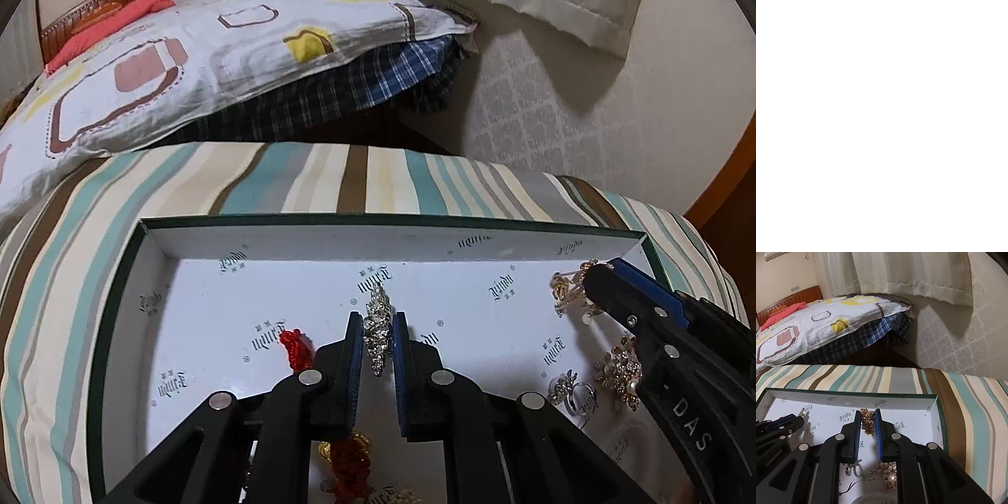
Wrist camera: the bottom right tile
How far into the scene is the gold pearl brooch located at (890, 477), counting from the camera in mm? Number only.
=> 92
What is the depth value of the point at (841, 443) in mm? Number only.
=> 66
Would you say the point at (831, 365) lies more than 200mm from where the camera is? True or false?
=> True
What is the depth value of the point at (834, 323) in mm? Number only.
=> 477
